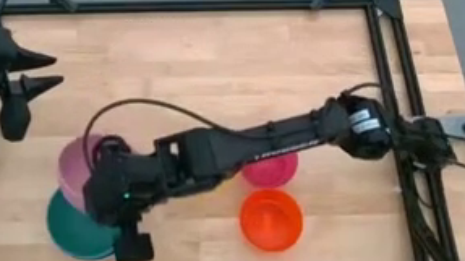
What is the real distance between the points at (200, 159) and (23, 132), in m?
0.234
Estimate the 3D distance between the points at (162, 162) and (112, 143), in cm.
14.9
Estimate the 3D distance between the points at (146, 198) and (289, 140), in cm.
21.4
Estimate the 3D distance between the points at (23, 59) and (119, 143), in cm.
19.5
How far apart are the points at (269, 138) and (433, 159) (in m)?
0.415
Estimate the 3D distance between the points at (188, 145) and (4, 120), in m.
0.242
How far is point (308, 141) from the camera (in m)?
0.678
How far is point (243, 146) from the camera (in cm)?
67.1
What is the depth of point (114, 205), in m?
0.715
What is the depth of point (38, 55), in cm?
74.5
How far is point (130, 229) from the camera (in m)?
0.755
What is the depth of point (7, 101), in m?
0.661
